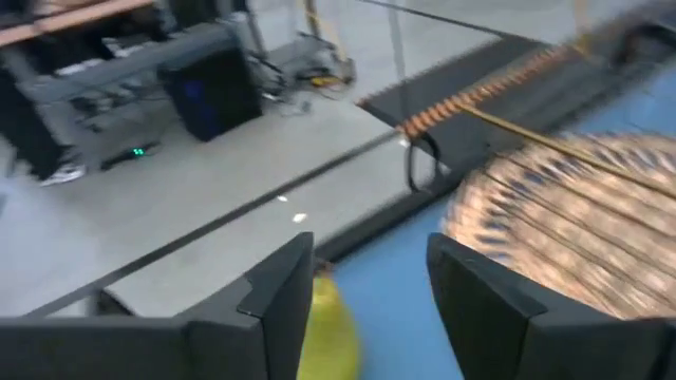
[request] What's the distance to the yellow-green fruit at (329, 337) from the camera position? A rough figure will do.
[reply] 21 cm.
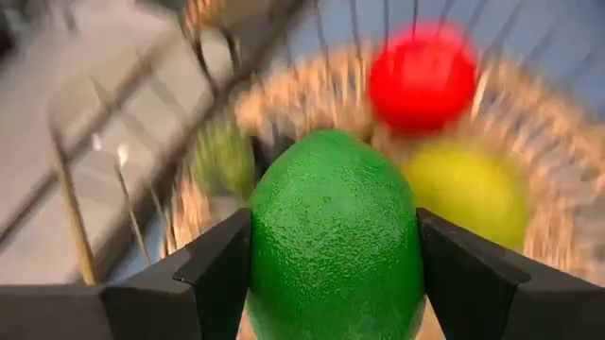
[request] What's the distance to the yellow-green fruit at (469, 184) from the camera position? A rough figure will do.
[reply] 18 cm.
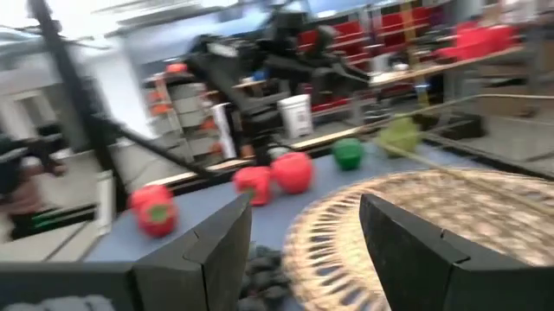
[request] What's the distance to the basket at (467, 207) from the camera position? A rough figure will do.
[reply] 37 cm.
